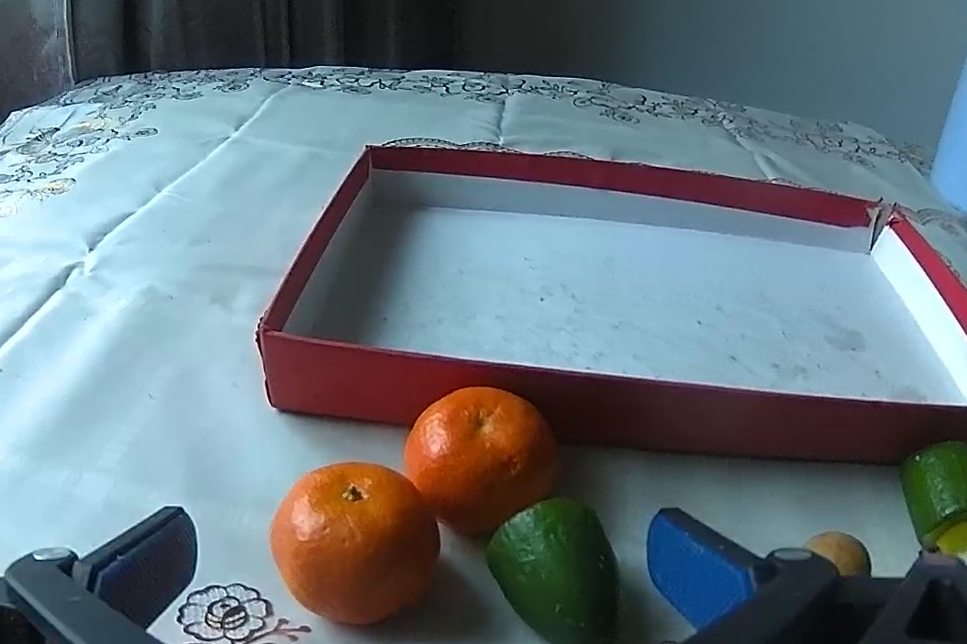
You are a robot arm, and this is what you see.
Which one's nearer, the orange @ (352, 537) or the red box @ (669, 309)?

The orange.

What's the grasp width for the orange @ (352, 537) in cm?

Approx. 4.1 centimeters.

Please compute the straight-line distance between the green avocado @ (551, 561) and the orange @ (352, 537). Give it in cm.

Approx. 4.9 centimeters.

